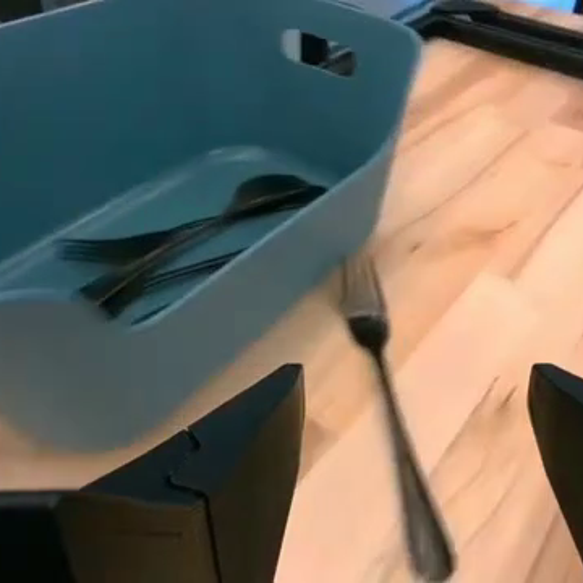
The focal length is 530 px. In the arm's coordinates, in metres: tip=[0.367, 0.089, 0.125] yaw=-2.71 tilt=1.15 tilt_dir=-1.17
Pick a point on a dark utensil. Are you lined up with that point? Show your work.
Dark utensil: at (366, 316)
Going straight down, the gripper lands: below the image
Gap right in the image ≈ -0.005 m
Gap up in the image ≈ 0.138 m
Image right, in the arm's axes = (cos(yaw), sin(yaw)) = (cos(-2.71), sin(-2.71)) = (-0.908, -0.418)
Image up, in the arm's axes = (-sin(yaw), cos(yaw)) = (0.418, -0.908)
Move = gap right × image right + gap up × image up = -0.005 × (-0.908, -0.418) + 0.138 × (0.418, -0.908) = (0.062, -0.123) m
Target = tip + move = (0.367, 0.089) + (0.062, -0.123) = (0.429, -0.034) m
Distance to move = √(0.062² + (-0.123)²) = 0.138 m
Lined up (within 0.02 m)? 0.138 ≥ 0.02, so no
